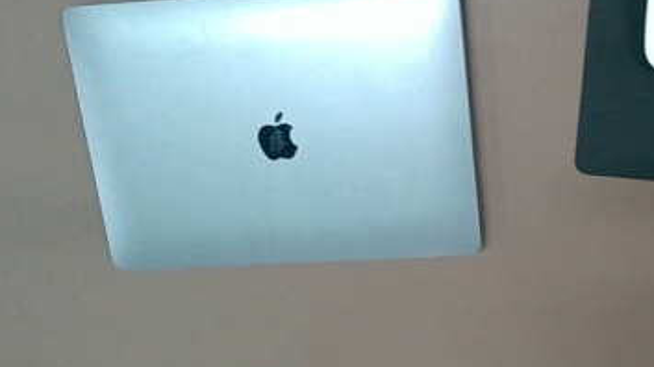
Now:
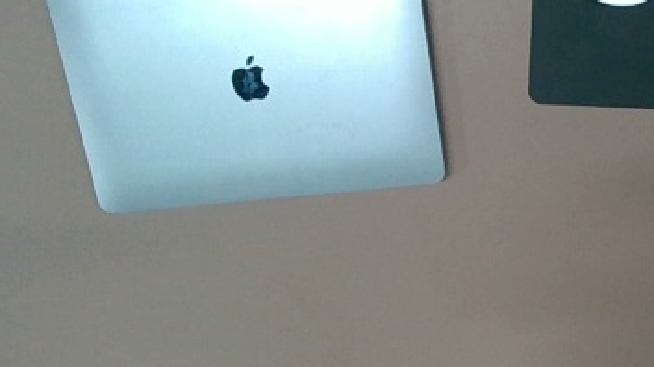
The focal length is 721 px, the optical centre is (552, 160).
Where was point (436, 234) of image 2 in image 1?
[468, 307]
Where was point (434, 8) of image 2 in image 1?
[477, 69]
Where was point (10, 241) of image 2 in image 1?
[17, 294]
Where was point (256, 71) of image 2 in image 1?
[284, 129]
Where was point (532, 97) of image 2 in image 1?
[578, 167]
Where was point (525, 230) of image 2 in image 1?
[564, 307]
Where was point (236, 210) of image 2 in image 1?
[256, 272]
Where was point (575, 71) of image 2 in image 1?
[626, 142]
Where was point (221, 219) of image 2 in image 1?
[240, 281]
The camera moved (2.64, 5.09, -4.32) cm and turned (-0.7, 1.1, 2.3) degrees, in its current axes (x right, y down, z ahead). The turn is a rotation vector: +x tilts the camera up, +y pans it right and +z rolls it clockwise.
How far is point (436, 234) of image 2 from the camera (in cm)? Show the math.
In image 1: (468, 307)
Lens distortion: small
With the camera's turn undone = (468, 307) rotated by (0.7, -1.1, -2.3) degrees = (460, 302)
Disparity in y = 302 - 234 = 68 px
Pixels from centre = 302 - 160 = 142 px
Depth = (focal length * move down - pixels from centre * move ahead) / disparity = (721 * 5.09 - 142 * (-4.32)) / 68 = (3669.89 - (-613.44)) / 68 = 4283.33 / 68 = 63.0 cm
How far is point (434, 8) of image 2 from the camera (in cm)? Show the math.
In image 1: (477, 69)
Lens distortion: small
With the camera's turn undone = (477, 69) rotated by (0.7, -1.1, -2.3) degrees = (459, 63)
Disparity in y = 63 - 8 = 55 px
Pixels from centre = 63 - 160 = -97 px
Depth = (focal length * move down - pixels from centre * move ahead) / disparity = (721 * 5.09 - (-97) * (-4.32)) / 55 = (3669.89 - 419.04) / 55 = 3250.85 / 55 = 59.1 cm
